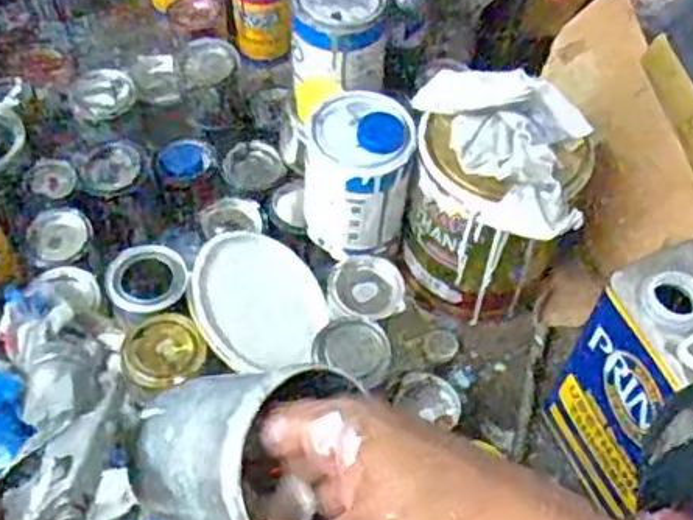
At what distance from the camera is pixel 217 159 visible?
966 mm

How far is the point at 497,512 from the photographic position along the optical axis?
279 mm

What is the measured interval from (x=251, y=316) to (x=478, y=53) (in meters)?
0.440

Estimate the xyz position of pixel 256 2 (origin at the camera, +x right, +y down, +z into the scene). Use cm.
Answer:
(-10.9, -31.2, 105.9)

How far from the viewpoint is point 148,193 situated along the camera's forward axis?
37.52 inches

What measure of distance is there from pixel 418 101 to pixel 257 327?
0.862 feet

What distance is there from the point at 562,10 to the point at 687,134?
0.231 meters

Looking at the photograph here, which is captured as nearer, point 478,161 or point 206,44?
point 478,161

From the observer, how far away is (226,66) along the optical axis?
945 mm

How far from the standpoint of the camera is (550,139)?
0.772 meters

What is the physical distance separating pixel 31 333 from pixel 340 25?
42.4cm

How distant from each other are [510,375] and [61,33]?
0.699 meters

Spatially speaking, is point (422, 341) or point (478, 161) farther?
point (422, 341)

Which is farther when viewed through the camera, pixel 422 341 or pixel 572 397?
pixel 422 341

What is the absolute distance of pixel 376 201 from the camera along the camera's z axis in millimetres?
839

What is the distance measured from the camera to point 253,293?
830mm

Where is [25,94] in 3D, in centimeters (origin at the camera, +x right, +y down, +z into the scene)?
(-36.2, -18.7, 99.0)

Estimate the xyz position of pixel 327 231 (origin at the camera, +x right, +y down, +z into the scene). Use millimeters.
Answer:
(-19, -29, 878)

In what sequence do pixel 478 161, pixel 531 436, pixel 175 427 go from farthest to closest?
1. pixel 531 436
2. pixel 478 161
3. pixel 175 427

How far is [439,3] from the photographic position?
102.6 centimetres

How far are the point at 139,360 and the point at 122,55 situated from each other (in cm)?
51.4

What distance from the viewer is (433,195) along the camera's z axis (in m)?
0.811

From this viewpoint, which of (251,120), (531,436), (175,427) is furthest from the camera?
(251,120)
